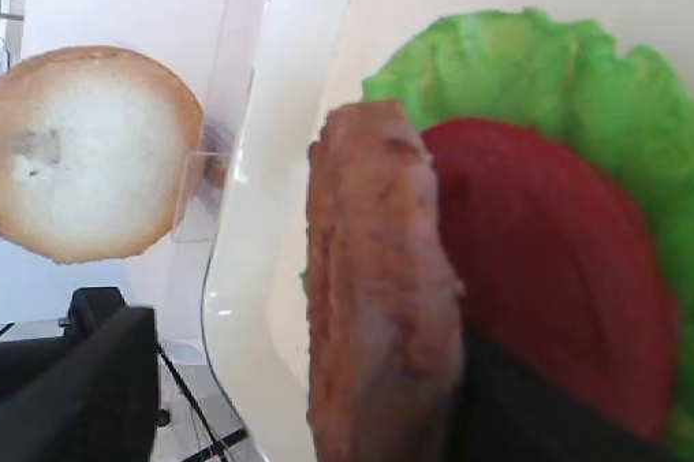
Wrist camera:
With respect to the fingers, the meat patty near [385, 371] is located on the right.
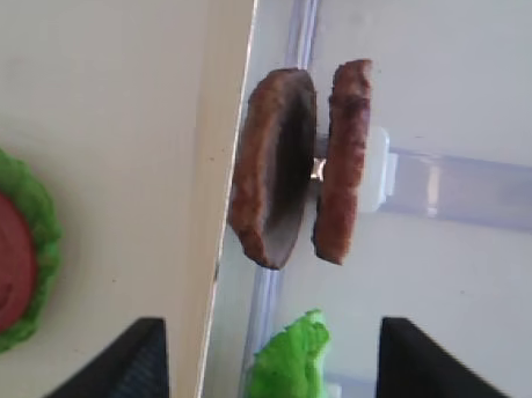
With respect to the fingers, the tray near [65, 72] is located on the left.
